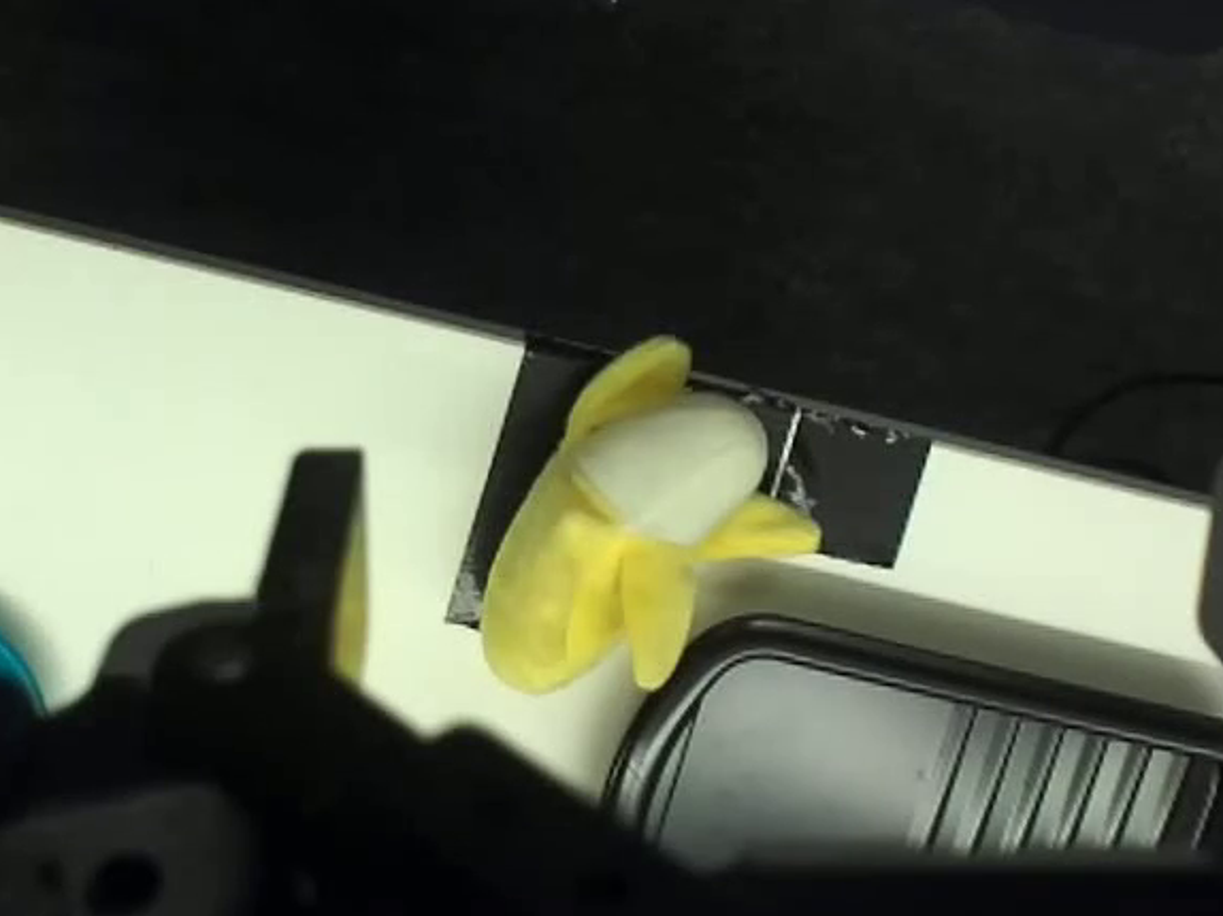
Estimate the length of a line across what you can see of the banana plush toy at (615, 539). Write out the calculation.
True size ≈ 11.7 cm
Opposite edges: (485, 650), (756, 420)
Apparent size = √((756 - 485)² + (650 - 420)²) = 355 px
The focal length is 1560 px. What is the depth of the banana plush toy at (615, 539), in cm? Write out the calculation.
Depth = focal length × true size / apparent size = 1560 × 11.7 / 355 = 51.4 cm
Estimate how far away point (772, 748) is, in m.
0.575
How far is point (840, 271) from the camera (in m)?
1.337
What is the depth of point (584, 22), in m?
1.308
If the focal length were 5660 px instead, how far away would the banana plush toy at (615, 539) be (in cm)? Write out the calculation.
Depth = focal length × true size / apparent size = 5660 × 11.7 / 355 = 186.5 cm
